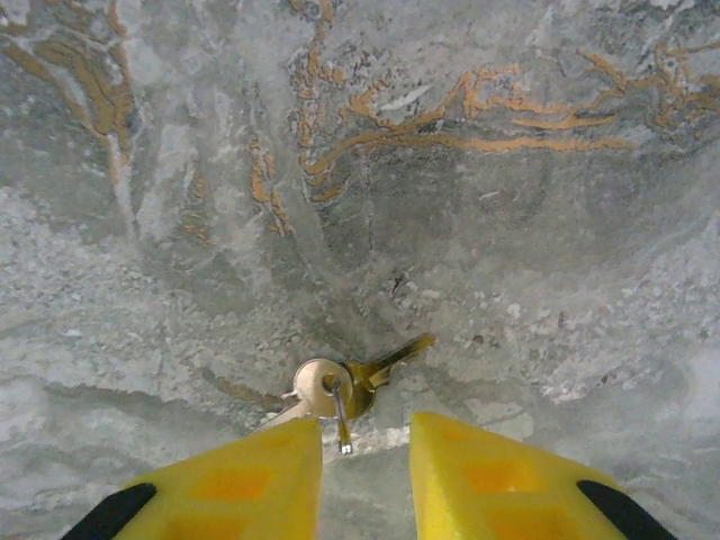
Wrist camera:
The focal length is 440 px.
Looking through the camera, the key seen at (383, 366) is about 102 mm away.
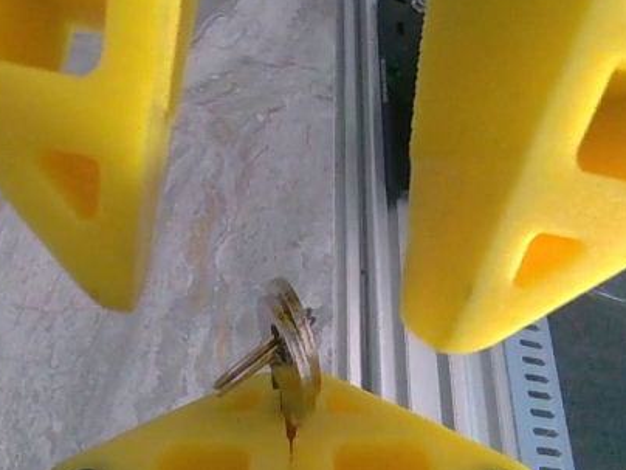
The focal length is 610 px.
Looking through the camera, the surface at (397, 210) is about 413 mm away.
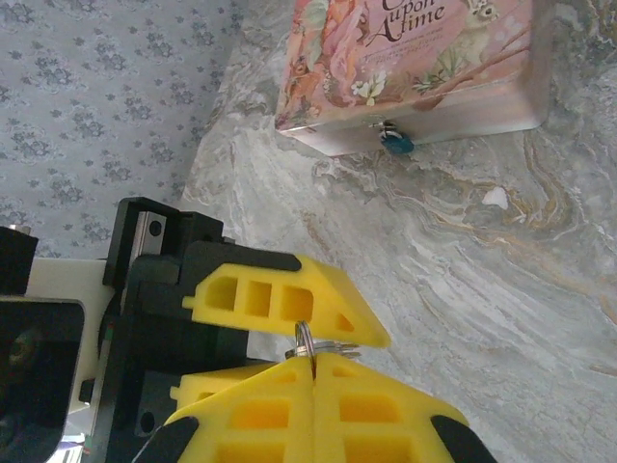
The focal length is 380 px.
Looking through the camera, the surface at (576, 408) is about 260 mm away.
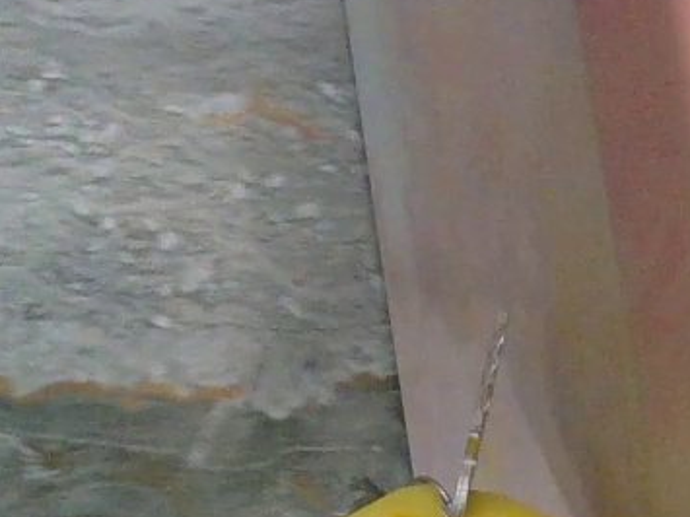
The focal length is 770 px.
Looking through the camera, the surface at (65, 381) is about 126 mm away.
